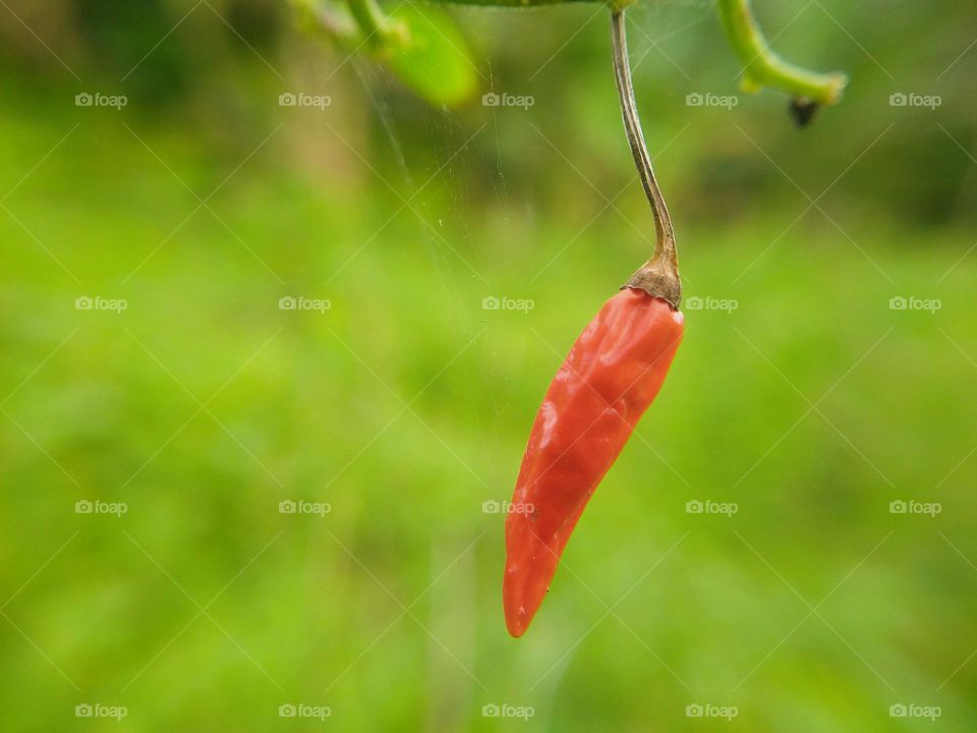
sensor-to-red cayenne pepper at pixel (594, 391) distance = 11.3 cm
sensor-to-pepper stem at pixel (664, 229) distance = 11.0 cm
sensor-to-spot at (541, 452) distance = 11.0 cm
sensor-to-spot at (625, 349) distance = 11.5 cm
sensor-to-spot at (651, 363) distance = 11.5 cm
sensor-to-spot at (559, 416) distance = 11.2 cm
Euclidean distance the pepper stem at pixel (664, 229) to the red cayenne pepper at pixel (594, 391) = 1.7 cm
